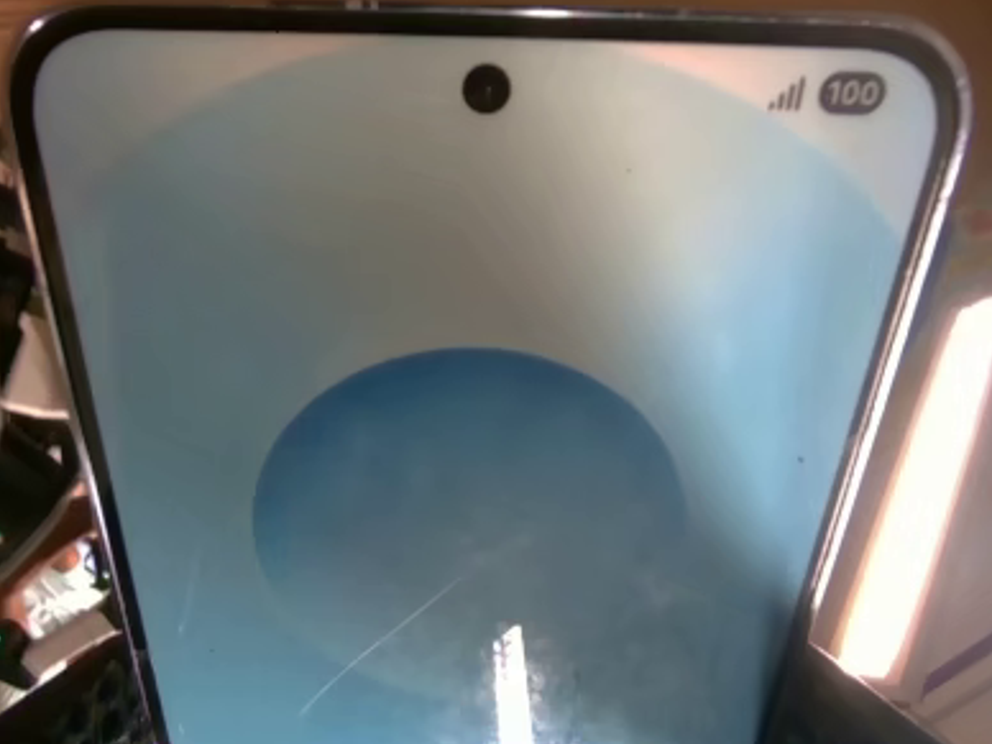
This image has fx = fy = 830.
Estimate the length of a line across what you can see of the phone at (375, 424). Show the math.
True size: about 6.9 cm
Endpoints: (77, 424), (873, 424)
Apparent size = 873 - 77 = 796 px
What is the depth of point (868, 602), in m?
1.690
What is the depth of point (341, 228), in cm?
6.3
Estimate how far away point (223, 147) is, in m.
0.061
